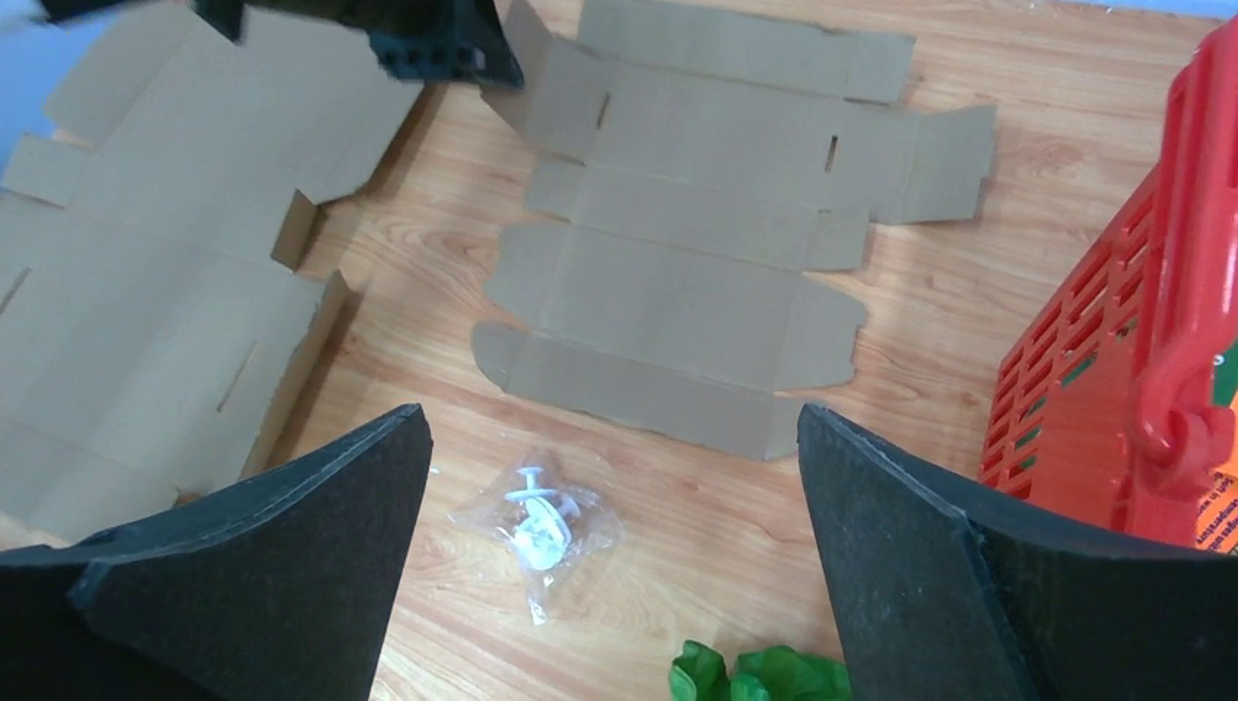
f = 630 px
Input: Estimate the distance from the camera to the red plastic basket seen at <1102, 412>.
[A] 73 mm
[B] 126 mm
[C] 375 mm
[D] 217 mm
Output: D
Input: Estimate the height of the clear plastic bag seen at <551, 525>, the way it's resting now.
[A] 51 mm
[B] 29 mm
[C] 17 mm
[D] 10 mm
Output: B
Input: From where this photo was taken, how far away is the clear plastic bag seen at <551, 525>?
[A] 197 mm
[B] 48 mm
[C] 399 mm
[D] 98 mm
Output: C
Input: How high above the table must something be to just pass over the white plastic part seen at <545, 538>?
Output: 21 mm.
